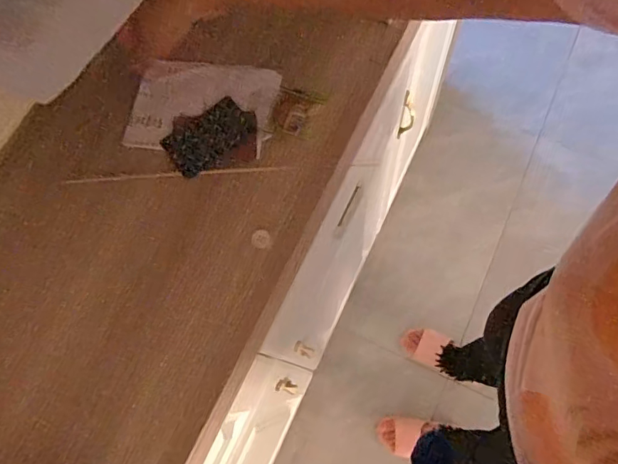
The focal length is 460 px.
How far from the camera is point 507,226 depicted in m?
1.509

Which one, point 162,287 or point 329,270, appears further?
point 329,270

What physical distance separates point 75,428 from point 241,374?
0.153 m

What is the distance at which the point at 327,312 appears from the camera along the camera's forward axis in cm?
120.2

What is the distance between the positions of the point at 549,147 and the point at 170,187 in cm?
137.8

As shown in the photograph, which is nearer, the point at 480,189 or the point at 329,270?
the point at 329,270

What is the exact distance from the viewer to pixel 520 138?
4.841 feet

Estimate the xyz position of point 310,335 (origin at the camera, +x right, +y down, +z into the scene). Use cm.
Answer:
(0.3, 26.6, 120.0)

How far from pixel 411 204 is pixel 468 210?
7.61 inches

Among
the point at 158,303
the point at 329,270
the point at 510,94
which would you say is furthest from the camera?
the point at 510,94

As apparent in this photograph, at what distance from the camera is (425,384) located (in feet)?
4.588

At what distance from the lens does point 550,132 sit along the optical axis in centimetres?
145.7

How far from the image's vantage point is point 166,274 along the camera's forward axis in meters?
0.472

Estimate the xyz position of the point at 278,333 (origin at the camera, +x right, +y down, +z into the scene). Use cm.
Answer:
(-7.6, 25.5, 117.9)

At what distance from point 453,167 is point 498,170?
15.0 centimetres

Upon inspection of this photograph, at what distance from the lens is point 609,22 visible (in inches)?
9.72

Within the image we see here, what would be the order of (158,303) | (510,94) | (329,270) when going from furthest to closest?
1. (510,94)
2. (329,270)
3. (158,303)

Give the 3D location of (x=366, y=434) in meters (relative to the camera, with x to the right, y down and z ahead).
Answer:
(0.166, 0.584, 1.339)

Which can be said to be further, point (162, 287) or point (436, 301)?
point (436, 301)

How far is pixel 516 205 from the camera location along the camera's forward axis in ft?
4.956

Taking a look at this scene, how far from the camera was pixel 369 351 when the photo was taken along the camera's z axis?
1.405 metres

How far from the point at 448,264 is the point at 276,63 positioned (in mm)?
1148

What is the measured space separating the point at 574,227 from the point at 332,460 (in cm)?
104.9
